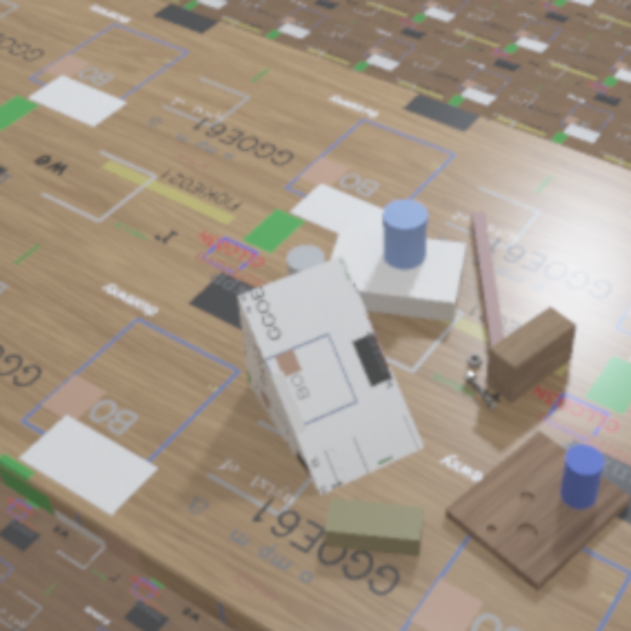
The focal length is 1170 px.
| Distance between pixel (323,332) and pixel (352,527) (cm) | 14.4 centimetres |
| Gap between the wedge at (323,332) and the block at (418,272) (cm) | 3.9 centimetres |
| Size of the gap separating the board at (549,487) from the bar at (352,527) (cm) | 1.6 centimetres |
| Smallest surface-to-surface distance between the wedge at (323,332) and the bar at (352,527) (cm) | 1.8 centimetres |
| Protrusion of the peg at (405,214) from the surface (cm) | 4.4 centimetres |
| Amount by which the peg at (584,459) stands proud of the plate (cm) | 3.8 centimetres |
